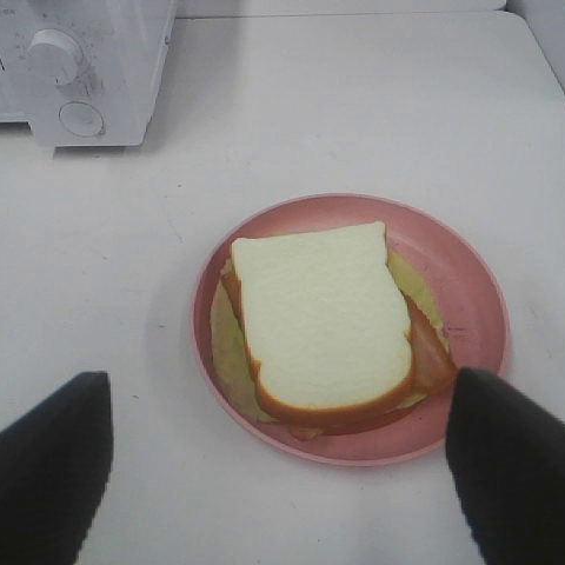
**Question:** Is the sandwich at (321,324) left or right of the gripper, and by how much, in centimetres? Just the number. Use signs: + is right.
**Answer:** 2.9

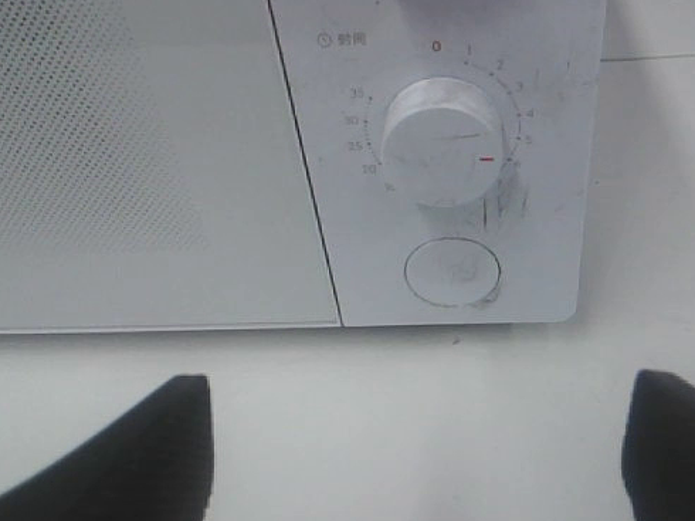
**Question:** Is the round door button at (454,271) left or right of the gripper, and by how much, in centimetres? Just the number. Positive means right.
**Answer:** 1.6

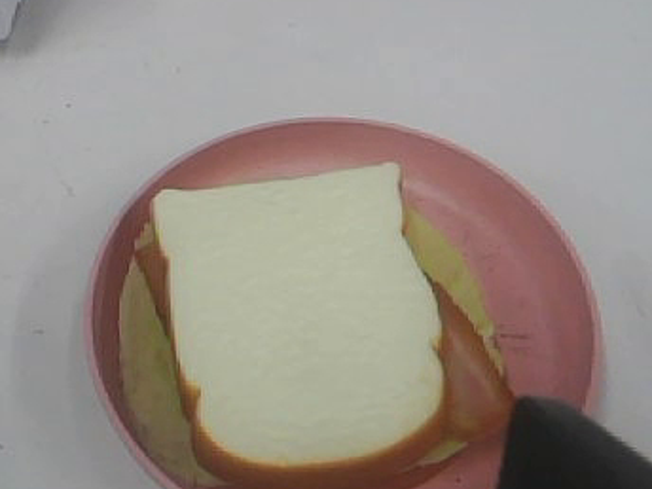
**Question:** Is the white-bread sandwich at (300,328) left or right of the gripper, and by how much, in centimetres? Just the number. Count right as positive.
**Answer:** 3.1

